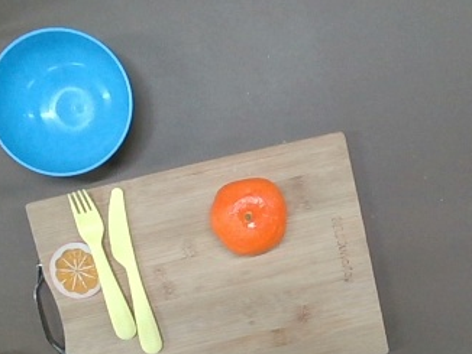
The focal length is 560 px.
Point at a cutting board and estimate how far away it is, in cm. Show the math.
Location: (287, 312)
Endpoints: (58, 311), (366, 242)
Size in pixels = sqrt((366 - 58)^2 + (311 - 242)^2) = 316 px
Actual size: about 32.4 cm
Depth = focal length * actual size / size in pixels = 560 * 32.4 / 316 = 57.4 cm
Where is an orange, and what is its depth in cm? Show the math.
Location: (248, 205)
Endpoints: (249, 178), (249, 255)
Size in pixels = 255 - 178 = 77 px
Actual size: about 7.2 cm
Depth = focal length * actual size / size in pixels = 560 * 7.2 / 77 = 52.4 cm
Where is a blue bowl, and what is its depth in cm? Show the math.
Location: (58, 90)
Endpoints: (59, 28), (59, 175)
Size in pixels = 175 - 28 = 147 px
Actual size: about 13.6 cm
Depth = focal length * actual size / size in pixels = 560 * 13.6 / 147 = 51.8 cm
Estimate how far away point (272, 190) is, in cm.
53.1
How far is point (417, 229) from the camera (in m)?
0.588
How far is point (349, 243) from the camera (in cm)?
57.7
